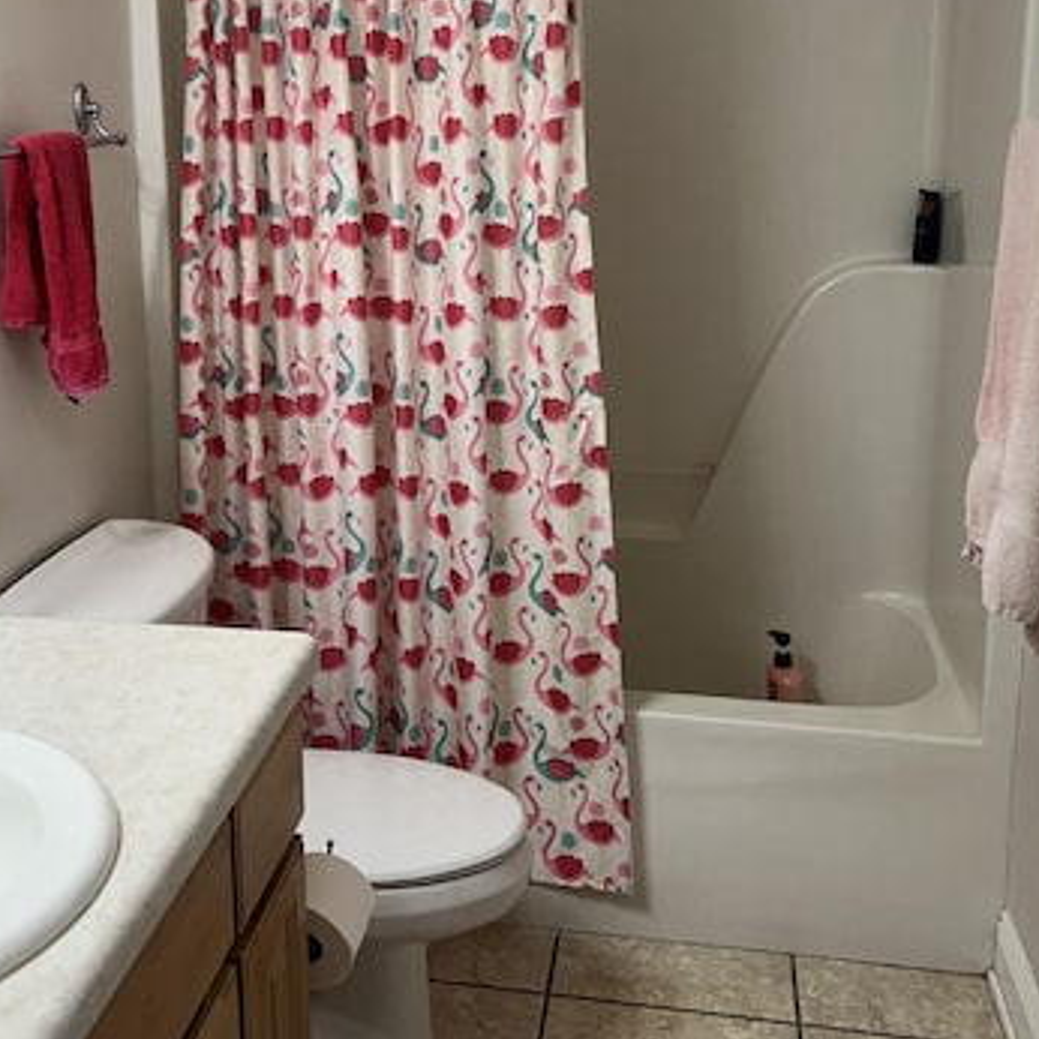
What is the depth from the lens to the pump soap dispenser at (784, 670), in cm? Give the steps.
Edges: (785, 630), (785, 702)
True size across the view ≈ 14.0 cm
Size in pixels = 702 − 630 = 72 px
Focal length ≈ 1330 px
Distance = focal length × true size / size in pixels = 1330 × 14.0 / 72 = 258.6 cm
